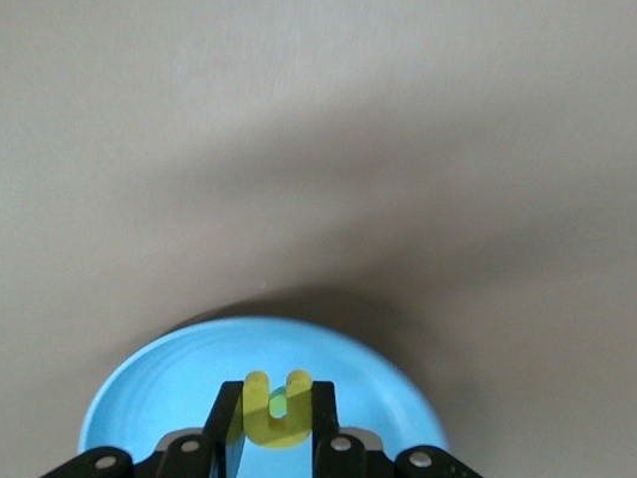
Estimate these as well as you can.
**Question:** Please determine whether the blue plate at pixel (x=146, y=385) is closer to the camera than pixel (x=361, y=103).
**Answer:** no

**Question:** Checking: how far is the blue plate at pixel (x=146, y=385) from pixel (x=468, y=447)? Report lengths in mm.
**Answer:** About 184 millimetres apart.

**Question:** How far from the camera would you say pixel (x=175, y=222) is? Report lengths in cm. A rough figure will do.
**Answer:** Looks like 23 centimetres.

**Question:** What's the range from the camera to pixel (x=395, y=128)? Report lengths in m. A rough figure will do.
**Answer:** 0.22 metres, roughly.

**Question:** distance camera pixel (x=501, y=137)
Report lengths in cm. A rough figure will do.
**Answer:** 22 centimetres from the camera.

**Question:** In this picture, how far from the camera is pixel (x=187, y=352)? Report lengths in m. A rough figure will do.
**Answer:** Estimated at 0.24 metres.

